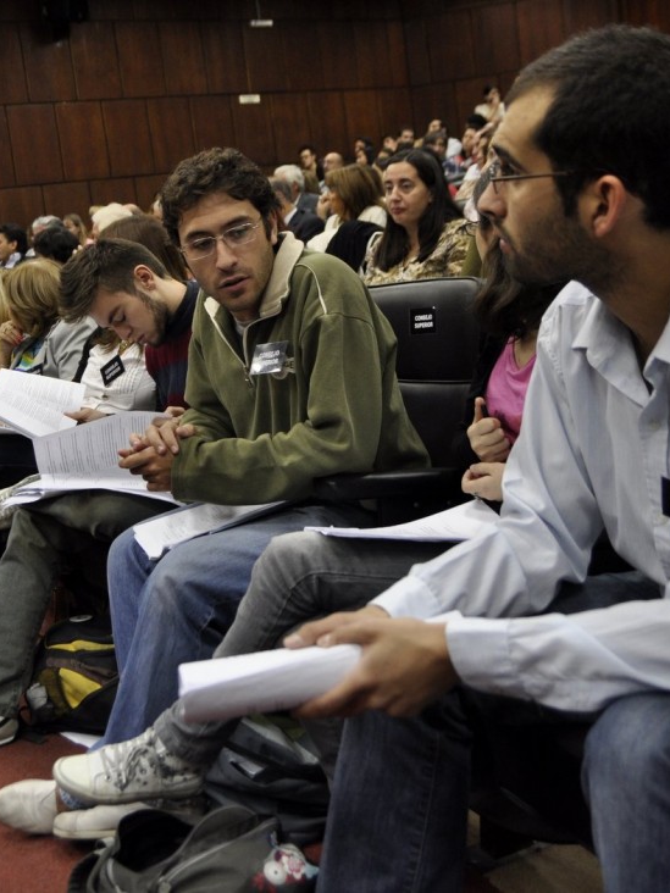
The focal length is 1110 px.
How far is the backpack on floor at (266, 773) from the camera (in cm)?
177.5
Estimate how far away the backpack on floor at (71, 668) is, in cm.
233.2
